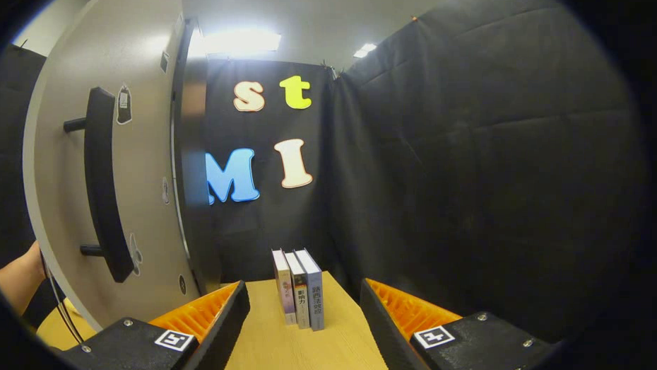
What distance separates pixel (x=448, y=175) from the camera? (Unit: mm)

689mm

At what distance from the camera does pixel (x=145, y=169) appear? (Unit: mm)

228mm

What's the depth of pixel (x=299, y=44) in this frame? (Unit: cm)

261.9cm

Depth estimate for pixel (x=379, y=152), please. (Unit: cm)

101.1cm

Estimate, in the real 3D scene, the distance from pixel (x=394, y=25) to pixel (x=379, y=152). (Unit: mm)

2602mm

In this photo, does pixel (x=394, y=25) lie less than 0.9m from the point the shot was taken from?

no

